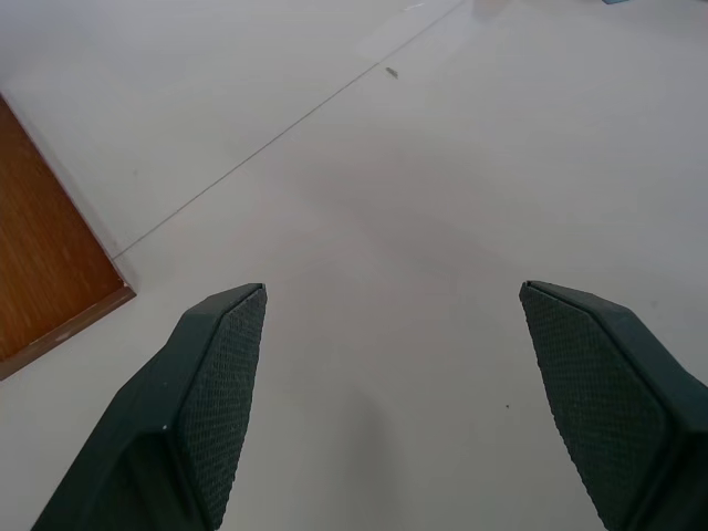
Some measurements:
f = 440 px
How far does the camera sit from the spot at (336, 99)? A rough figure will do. About 25 cm from the camera.
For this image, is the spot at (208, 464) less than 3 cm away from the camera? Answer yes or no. No.
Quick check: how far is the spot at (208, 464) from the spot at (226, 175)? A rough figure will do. It's about 17 cm.
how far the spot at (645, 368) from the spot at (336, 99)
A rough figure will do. That's roughly 22 cm.
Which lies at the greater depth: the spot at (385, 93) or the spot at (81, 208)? The spot at (385, 93) lies farther out.
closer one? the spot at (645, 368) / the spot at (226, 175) The spot at (645, 368).
